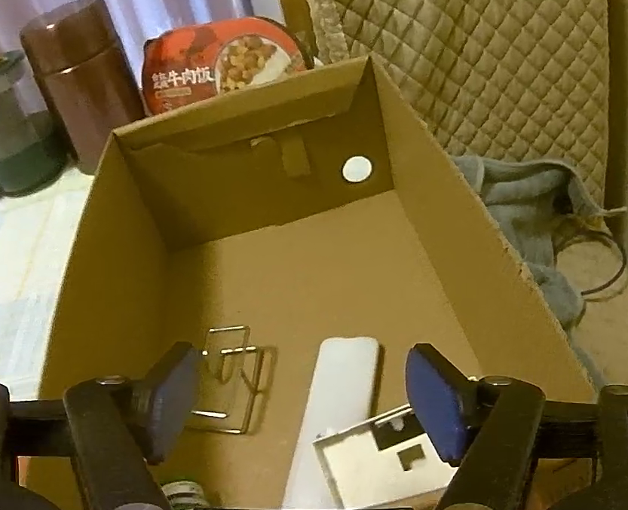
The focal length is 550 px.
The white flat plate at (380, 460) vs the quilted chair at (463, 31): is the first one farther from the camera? no
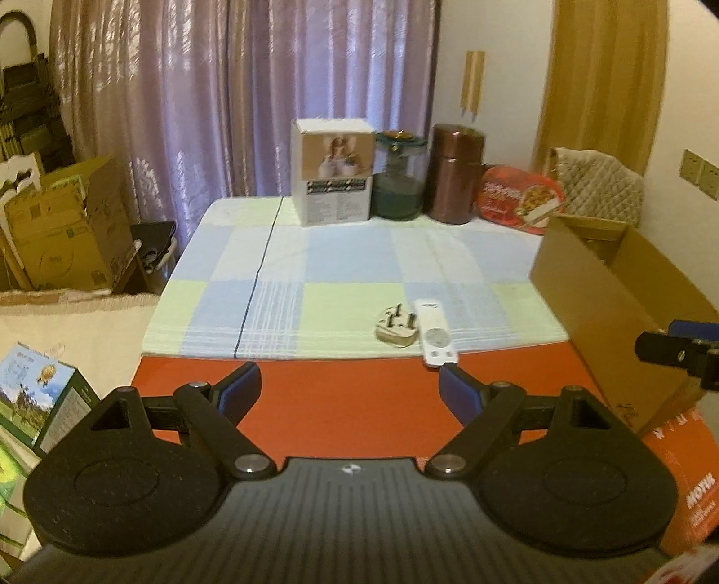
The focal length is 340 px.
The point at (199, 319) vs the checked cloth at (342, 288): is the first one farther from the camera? no
